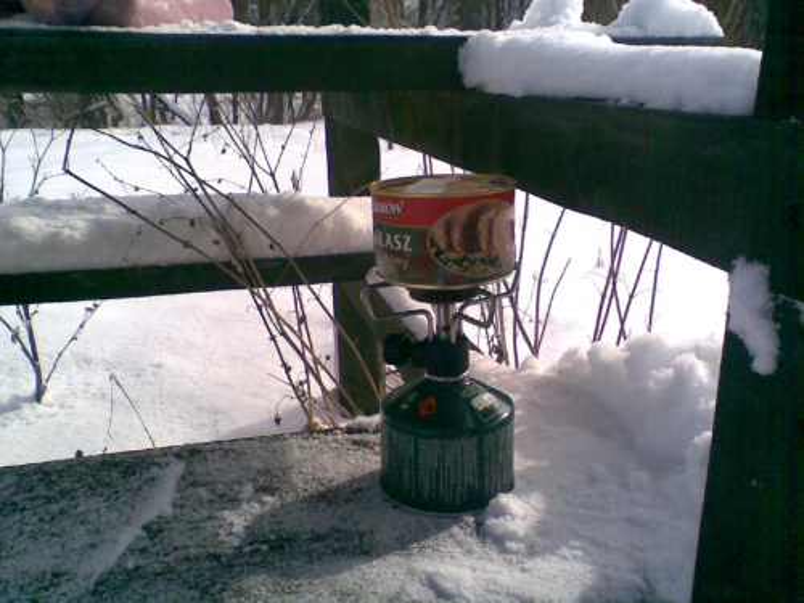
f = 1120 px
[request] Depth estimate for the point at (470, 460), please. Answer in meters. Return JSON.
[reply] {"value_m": 0.779}
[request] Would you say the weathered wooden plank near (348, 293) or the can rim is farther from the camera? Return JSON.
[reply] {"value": "weathered wooden plank"}
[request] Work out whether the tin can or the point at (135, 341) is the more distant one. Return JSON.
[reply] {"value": "point at (135, 341)"}
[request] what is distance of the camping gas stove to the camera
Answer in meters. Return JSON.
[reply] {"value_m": 0.767}
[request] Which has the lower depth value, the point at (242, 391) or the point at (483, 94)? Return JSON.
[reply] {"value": "point at (483, 94)"}
